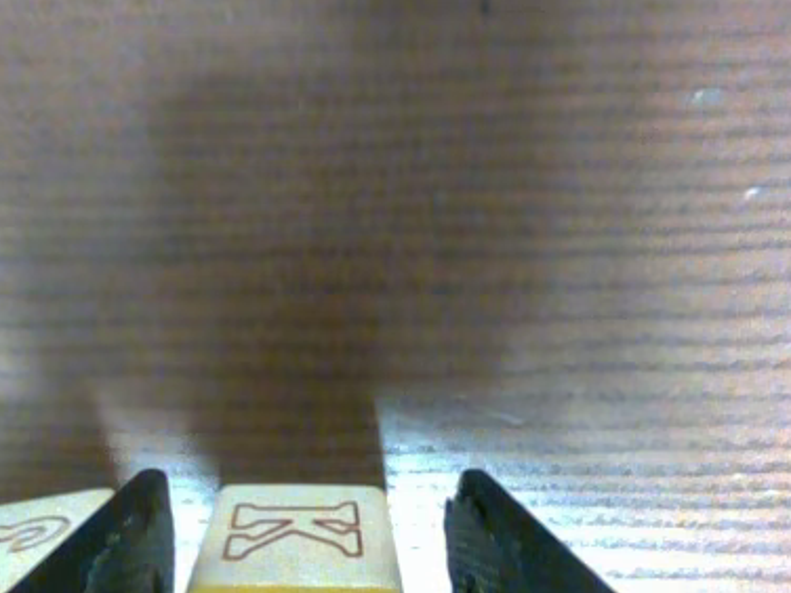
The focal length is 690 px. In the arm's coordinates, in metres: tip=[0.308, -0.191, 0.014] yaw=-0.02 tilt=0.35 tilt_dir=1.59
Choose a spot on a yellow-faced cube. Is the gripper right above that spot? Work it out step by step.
Yellow-faced cube: pixel (295, 581)
Where the gripper would land: (298, 476)
Offset right in the picture ≈ 0.000 m
Offset up in the picture ≈ -0.006 m
Picture right, in the arm's axes = (cos(yaw), sin(yaw)) = (cos(-0.02), sin(-0.02)) = (1.000, -0.020)
Picture up, in the arm's axes = (-sin(yaw), cos(yaw)) = (0.020, 1.000)
Move = offset right * picture right + offset up * picture up = 0.000 * (1.000, -0.020) + (-0.006) * (0.020, 1.000) = (0.000, -0.006) m
Goal = tip + move = (0.308, -0.191) + (0.000, -0.006) = (0.308, -0.197) m
Length of the move = sqrt(0.000^2 + (-0.006)^2) = 0.006 m
Lined up (within 0.02 m)? 0.006 < 0.02, so yes
